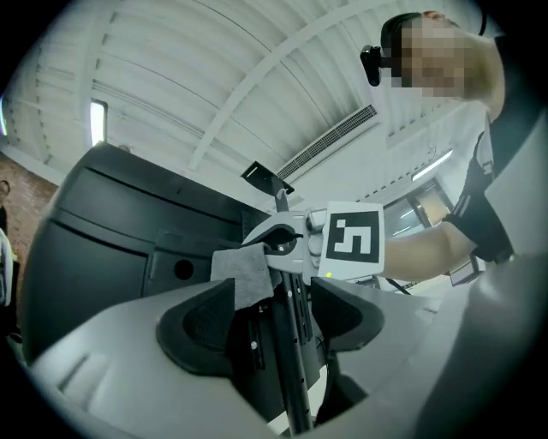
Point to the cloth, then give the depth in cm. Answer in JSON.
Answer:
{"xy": [244, 273], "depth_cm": 18.2}

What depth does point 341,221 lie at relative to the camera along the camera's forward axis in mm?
134

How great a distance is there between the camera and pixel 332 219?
141 mm

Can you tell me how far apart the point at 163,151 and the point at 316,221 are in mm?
1985

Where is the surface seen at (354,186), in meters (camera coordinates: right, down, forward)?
(1.768, -0.660, 2.523)

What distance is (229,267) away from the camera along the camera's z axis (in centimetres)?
18.7

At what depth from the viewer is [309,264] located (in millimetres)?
161

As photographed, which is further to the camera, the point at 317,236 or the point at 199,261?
the point at 199,261

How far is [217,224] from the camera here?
348 millimetres

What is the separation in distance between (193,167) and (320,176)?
5.519ft

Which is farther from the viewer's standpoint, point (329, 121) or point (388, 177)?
point (388, 177)

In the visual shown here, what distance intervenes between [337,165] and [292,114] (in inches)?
33.60

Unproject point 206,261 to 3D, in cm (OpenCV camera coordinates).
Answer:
(-11.4, 7.7, 20.2)

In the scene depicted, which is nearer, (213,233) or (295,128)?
(213,233)

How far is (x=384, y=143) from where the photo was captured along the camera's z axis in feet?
4.014

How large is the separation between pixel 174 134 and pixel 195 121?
1.037 feet

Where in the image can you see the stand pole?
[291, 344]

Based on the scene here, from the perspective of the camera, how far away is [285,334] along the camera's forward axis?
0.620ft

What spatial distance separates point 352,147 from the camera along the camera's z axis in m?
1.292
